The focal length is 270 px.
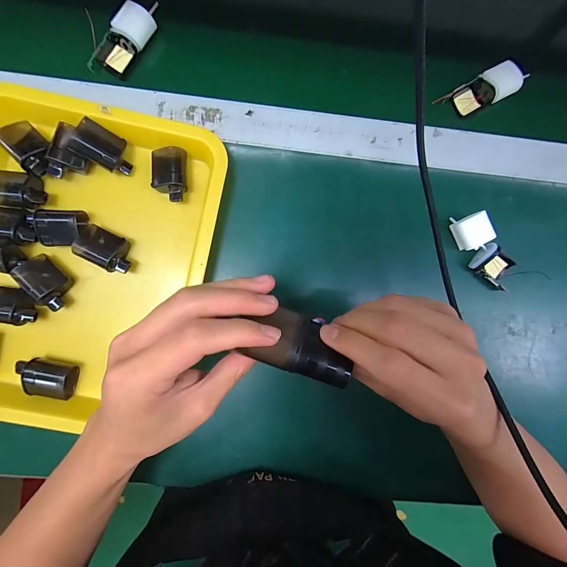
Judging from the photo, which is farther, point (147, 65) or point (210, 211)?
point (147, 65)

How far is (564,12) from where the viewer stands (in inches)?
23.15

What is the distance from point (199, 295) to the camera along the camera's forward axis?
143 mm

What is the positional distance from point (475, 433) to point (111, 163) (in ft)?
1.337

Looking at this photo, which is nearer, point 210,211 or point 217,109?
point 210,211

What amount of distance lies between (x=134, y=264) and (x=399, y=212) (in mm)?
311

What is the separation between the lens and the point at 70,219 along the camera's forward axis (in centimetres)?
28.3

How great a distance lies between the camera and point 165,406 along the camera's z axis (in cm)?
14.4

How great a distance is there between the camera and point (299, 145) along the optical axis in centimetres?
32.0

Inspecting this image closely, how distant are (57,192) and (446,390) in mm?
405

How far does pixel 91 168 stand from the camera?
1.001ft

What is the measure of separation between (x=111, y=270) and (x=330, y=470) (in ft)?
1.052

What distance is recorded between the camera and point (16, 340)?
0.303 meters

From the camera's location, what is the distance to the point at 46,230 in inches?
11.13

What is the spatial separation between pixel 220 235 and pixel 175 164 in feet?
0.288

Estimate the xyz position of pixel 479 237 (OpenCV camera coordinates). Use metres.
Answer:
(0.224, -0.052, 0.311)

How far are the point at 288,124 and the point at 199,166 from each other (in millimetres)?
115

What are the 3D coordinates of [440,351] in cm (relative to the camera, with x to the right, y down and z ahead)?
(8.4, 3.6, 14.6)

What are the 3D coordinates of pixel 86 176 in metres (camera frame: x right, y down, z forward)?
(-0.220, -0.120, 0.306)

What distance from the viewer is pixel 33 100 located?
274 mm
